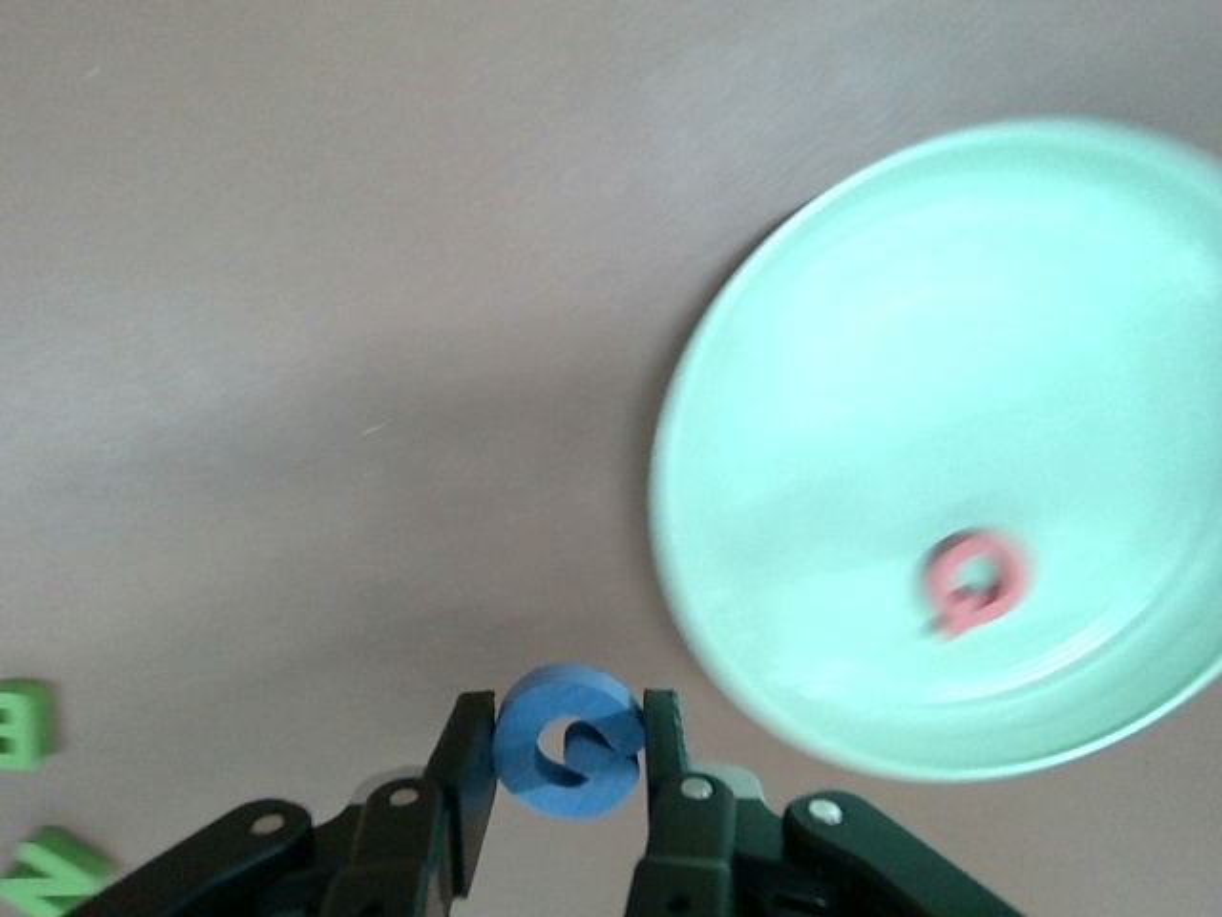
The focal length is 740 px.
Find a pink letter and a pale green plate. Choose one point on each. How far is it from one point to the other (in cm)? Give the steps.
Pink letter: at (974, 579), depth ≈ 24.3 cm
Pale green plate: at (860, 476), depth ≈ 23.8 cm
Gap across the image ≈ 5.3 cm
Depth gap = 24.3 - 23.8 = 0.5 cm
Distance = sqrt(gap across the image^2 + depth gap^2) = sqrt(5.3^2 + 0.5^2) = 5.3 cm
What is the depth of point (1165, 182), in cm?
20.0
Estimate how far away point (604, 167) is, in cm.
22.0
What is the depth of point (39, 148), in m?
0.219
